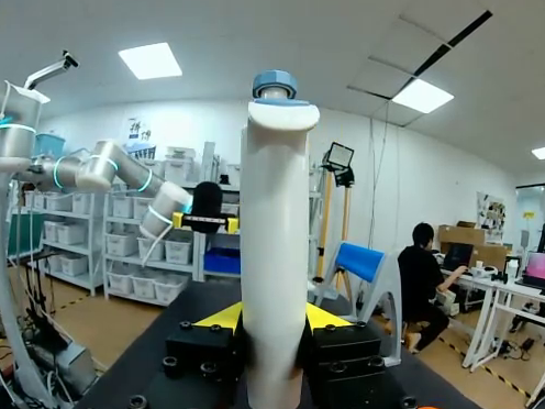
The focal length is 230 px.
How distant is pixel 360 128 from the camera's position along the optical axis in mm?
2915

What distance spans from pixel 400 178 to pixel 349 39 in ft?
6.801

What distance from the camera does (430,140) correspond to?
9.891 feet

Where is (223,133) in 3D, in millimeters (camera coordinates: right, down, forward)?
(-612, -897, 2787)

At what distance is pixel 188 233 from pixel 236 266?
0.876 metres

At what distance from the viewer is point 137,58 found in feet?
5.782

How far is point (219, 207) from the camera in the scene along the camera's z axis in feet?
1.679

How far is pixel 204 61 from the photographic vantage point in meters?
2.029

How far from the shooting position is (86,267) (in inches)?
91.69

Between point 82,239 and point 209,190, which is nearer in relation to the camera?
point 209,190

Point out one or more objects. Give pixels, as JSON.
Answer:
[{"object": "pipette", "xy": [276, 272]}]

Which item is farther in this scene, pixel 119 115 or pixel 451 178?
pixel 451 178

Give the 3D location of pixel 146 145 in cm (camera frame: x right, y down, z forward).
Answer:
(-166.6, -80.7, 270.1)

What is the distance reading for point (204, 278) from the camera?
7.152ft

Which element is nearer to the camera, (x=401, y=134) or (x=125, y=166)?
(x=125, y=166)

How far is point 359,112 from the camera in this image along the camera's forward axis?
9.410 feet

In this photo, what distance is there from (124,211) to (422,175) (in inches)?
156.49

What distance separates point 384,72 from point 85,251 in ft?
12.540
